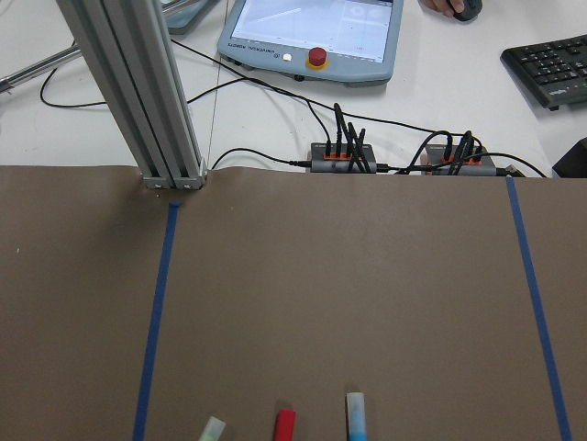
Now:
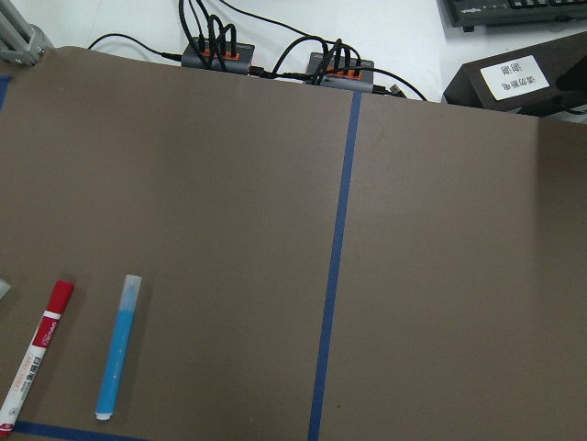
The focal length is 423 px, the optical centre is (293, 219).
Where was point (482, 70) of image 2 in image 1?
out of view
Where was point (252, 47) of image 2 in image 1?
[369, 146]
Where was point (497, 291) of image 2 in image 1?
out of view
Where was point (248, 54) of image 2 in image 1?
[369, 153]
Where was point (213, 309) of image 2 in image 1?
[442, 418]
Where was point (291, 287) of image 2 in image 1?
[512, 382]
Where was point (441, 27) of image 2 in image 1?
[529, 108]
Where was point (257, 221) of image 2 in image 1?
[457, 317]
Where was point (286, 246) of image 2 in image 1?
[494, 339]
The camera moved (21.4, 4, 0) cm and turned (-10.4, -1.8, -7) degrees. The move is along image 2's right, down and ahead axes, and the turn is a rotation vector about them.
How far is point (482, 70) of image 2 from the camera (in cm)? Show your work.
Same point in image 1: out of view, so can't triangulate
Depth by eye ≈ 55.3 cm
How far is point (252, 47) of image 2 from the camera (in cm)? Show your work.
Same point in image 1: (369, 146)
Lens distortion: small
Without the rotation = (369, 146) rotated by (10.4, 1.8, 7) degrees = (400, 74)
Shift in x = 400 - 252 = 148 px
Pixels from centre = 400 - 293 = 107 px
Depth = (focal length × move right - pixels from centre × move ahead) / shift = (423 × 21.4 - 107 × 0) / 148 = (9052.2 - 0) / 148 = 9052.2 / 148 = 61.2 cm
